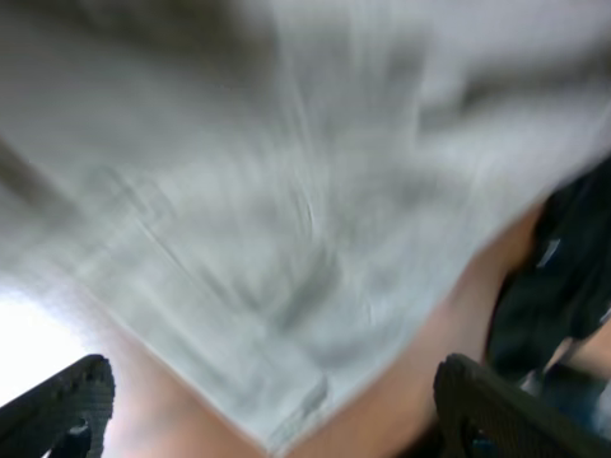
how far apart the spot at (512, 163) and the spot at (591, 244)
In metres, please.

about 0.176 m

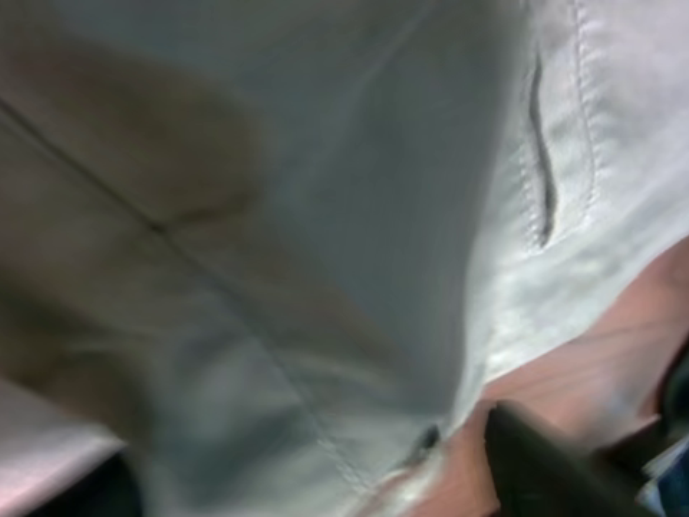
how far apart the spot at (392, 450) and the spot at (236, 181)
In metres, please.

about 0.115 m

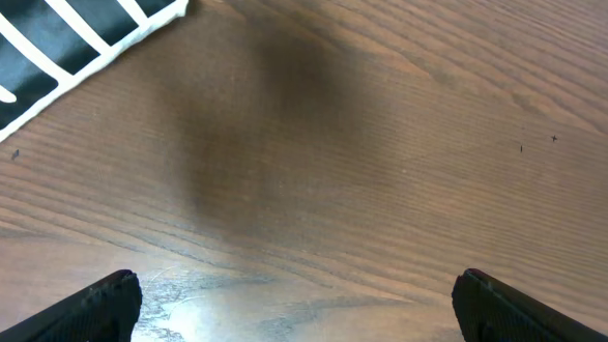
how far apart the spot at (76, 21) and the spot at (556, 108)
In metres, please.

about 0.384 m

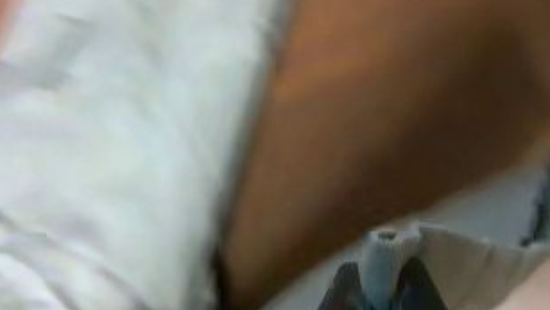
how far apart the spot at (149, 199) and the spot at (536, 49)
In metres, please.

about 0.276 m

